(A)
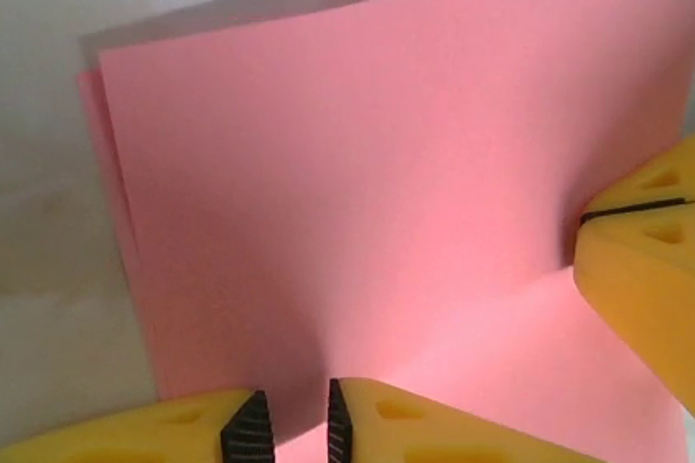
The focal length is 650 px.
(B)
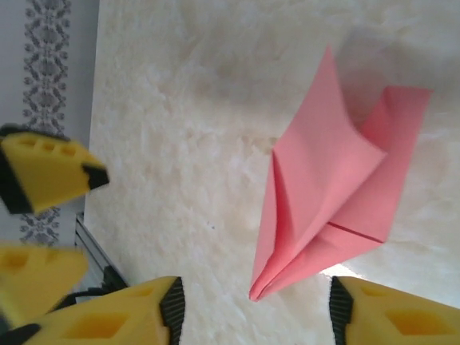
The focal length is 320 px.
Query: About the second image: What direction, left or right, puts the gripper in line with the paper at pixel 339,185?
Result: My answer: right.
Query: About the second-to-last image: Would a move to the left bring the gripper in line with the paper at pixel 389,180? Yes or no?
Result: No
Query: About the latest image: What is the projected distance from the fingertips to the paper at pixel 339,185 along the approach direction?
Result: About 7.8cm along the axis.
